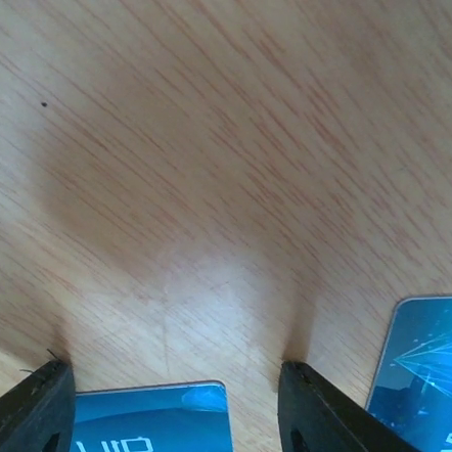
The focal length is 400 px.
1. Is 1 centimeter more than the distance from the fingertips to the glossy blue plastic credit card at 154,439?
No.
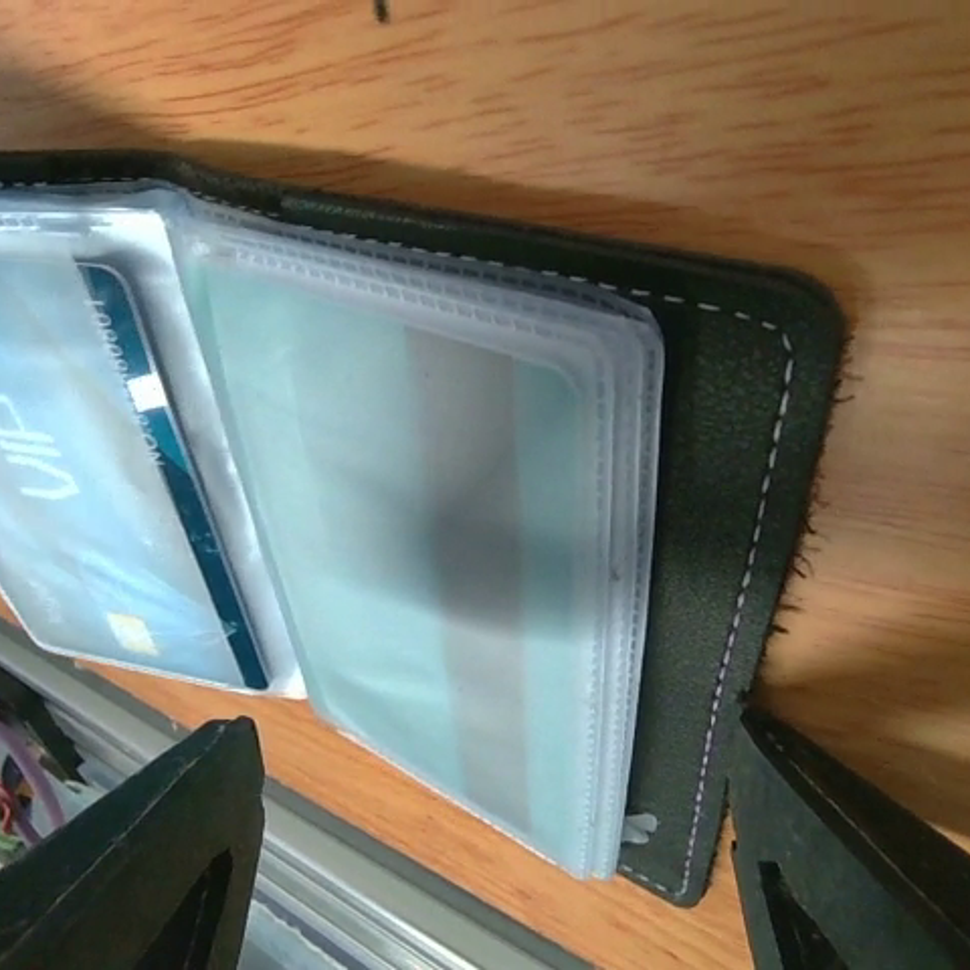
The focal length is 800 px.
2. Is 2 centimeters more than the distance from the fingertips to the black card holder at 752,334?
No.
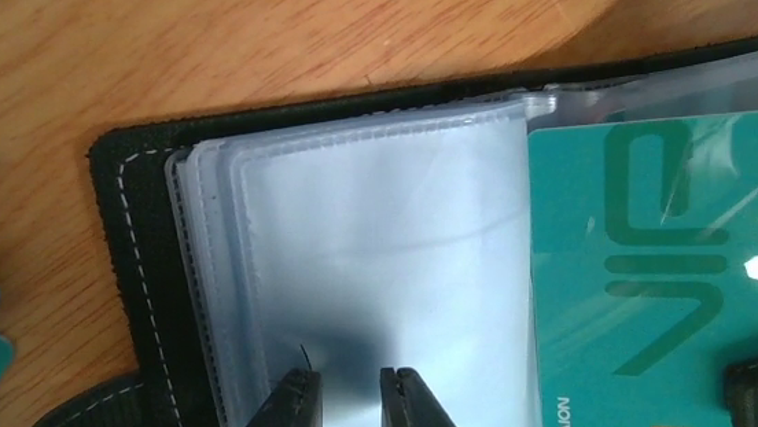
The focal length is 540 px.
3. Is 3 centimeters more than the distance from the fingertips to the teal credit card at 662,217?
No.
